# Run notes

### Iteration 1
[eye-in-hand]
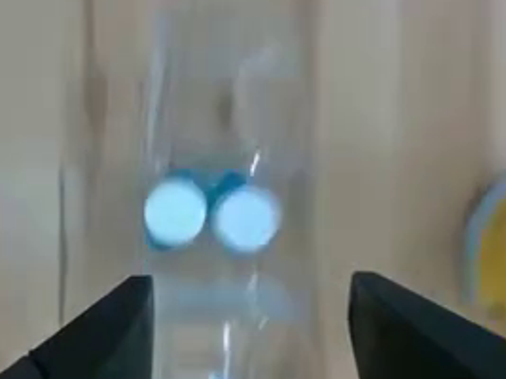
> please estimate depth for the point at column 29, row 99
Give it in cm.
31.0 centimeters

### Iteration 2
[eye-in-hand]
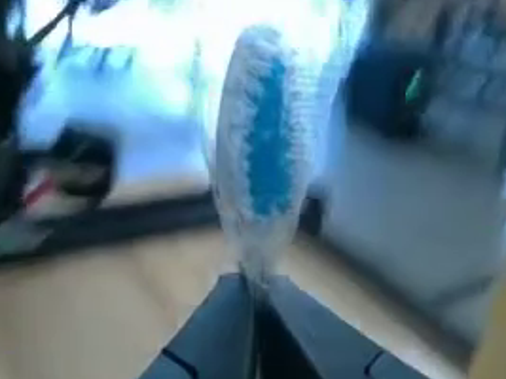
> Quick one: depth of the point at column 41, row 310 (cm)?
54.5 centimeters
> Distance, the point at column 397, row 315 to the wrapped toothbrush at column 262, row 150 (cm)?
51.8 centimeters
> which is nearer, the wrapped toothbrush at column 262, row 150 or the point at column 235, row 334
the point at column 235, row 334

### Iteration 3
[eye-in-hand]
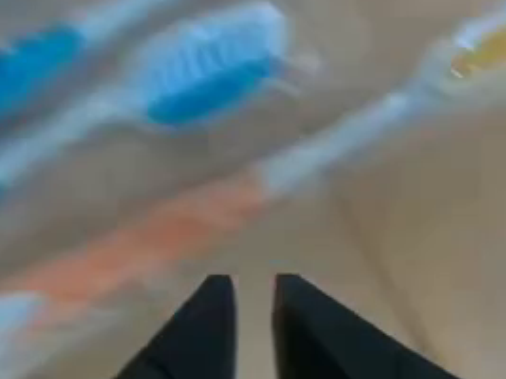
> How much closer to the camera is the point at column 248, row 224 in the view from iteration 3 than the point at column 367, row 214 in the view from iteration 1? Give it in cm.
21.5 centimeters
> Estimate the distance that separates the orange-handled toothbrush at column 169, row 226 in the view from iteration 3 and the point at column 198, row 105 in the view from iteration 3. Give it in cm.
2.5 centimeters
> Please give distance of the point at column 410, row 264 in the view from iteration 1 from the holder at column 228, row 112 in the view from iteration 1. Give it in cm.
13.1 centimeters
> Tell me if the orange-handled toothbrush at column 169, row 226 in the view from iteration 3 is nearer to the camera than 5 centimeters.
no
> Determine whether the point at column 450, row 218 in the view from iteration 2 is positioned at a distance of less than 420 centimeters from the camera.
yes
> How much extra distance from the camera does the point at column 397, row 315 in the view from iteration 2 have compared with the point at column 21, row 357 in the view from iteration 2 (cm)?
10.0 centimeters
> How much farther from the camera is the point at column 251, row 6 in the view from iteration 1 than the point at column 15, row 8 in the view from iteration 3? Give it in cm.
21.3 centimeters
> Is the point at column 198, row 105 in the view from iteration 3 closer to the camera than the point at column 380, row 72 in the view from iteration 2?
yes
